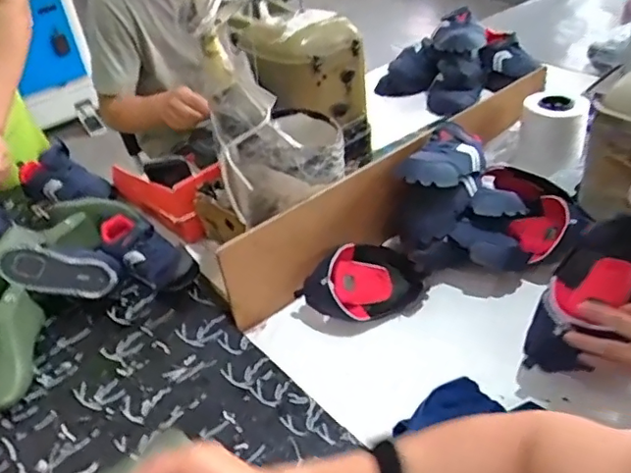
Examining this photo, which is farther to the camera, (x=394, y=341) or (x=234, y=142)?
(x=394, y=341)

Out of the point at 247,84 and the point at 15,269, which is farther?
the point at 15,269

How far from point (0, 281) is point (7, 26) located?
0.56m

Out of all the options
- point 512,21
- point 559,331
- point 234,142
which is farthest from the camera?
point 512,21

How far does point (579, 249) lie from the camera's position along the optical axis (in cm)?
79.2

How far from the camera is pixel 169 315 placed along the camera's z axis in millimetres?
904

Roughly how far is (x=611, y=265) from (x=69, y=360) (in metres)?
0.79

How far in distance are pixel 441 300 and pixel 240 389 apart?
0.35 meters

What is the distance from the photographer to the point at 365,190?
2.914ft

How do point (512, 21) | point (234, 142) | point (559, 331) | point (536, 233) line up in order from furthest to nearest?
point (512, 21), point (536, 233), point (234, 142), point (559, 331)

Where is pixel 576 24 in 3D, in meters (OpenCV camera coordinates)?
(0.941, -0.766, 2.029)

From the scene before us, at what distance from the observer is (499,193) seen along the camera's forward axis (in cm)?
90.6

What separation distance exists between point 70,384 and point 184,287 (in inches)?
8.86

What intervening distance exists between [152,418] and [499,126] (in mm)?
847

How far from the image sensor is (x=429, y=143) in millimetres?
941

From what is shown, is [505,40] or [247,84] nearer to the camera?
[247,84]

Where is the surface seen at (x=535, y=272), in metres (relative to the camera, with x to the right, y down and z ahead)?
(0.353, 0.057, 0.903)

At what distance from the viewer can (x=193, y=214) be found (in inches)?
40.36

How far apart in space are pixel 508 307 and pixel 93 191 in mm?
851

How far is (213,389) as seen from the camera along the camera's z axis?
774 mm

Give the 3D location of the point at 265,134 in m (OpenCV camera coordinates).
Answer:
(-0.071, -0.144, 0.802)

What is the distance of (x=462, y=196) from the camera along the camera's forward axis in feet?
2.92

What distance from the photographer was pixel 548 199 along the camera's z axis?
937 mm
